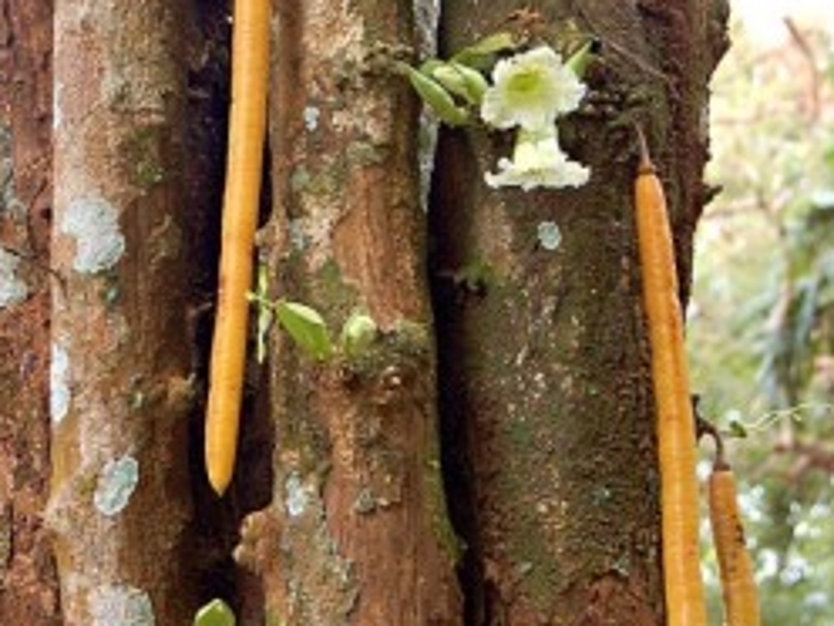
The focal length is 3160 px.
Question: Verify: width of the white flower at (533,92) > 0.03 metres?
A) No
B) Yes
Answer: B) Yes

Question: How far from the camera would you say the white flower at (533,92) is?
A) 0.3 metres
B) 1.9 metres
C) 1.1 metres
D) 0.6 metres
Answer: B) 1.9 metres

